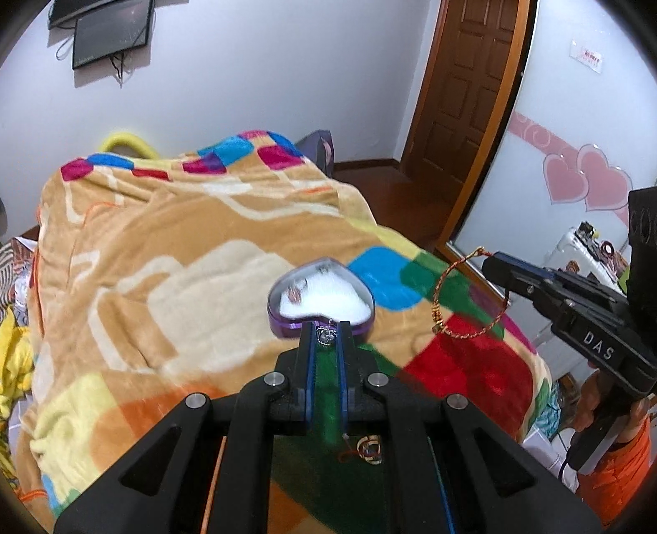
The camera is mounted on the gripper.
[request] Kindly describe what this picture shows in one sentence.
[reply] The picture shows a room in which black gripper jaws extend over a multicoloured blanket, with an open container holding white padding, a second gripper to the right, and a wooden door in the background.
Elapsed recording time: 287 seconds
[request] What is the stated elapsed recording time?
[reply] 287 seconds
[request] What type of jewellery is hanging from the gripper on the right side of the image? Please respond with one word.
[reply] Bracelet
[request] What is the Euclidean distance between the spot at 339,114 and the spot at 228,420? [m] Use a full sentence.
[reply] The segment joining the spot at 339,114 and the spot at 228,420 has a length of 1.821 metres.
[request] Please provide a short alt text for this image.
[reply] A wrist-mounted view shows robotic grippers and jewellery above a colourful blanket in a bedroom.
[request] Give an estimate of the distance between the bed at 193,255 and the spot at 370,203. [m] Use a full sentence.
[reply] The direct distance between the bed at 193,255 and the spot at 370,203 works out to 1.472 metres.
